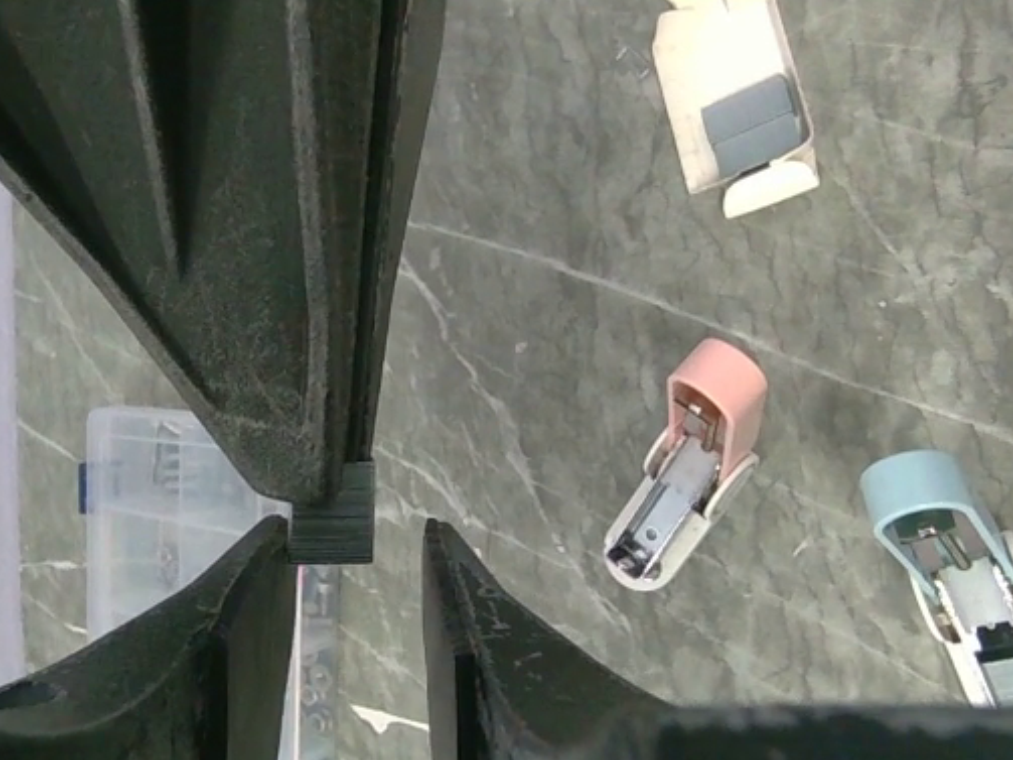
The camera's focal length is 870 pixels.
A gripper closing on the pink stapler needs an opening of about 0.03 metres.
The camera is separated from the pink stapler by 0.28 metres.
